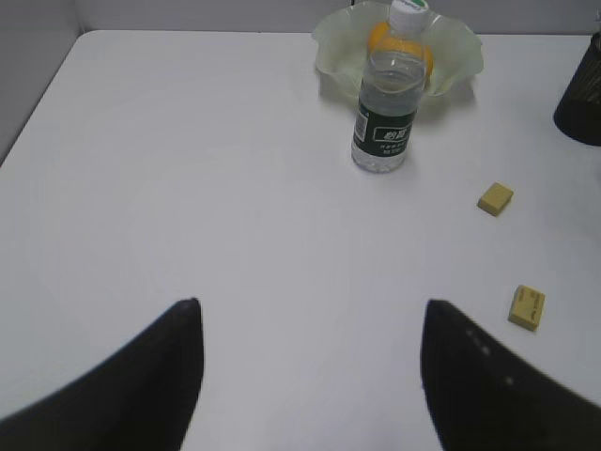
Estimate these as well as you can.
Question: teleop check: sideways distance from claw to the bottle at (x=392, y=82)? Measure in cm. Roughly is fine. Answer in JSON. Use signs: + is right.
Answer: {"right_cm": 8}

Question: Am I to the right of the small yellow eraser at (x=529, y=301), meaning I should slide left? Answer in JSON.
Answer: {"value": false}

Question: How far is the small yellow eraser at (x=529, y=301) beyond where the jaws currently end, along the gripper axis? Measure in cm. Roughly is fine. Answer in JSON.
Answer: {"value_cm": 23}

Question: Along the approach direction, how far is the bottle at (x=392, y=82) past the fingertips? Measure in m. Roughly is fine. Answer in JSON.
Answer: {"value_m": 0.33}

